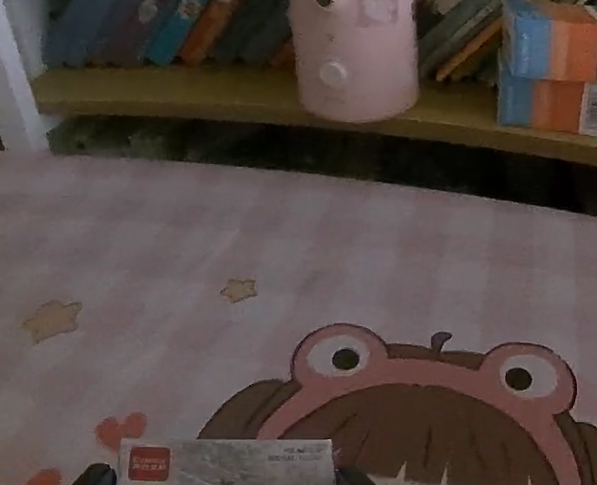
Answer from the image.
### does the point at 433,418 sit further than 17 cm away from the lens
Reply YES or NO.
YES

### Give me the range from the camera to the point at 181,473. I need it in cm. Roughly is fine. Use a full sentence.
The distance between the lens and the point at 181,473 is 14 cm.

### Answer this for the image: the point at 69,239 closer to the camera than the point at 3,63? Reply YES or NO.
YES

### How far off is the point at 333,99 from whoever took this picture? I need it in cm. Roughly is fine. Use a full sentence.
Looking through the camera, the point at 333,99 is about 43 cm away.

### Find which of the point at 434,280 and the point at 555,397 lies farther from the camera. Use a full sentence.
Given the point at 434,280 and the point at 555,397, the farther one from the lens is the point at 434,280.

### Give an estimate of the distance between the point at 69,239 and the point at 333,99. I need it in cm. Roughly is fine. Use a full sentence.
The estimated distance from the point at 333,99 to the point at 69,239 is 20 cm.

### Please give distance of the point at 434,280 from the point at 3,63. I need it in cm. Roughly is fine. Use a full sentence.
Going straight from the point at 434,280 to the point at 3,63 covers 39 cm.

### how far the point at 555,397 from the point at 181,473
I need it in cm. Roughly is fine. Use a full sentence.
The point at 555,397 and the point at 181,473 are 22 cm apart.

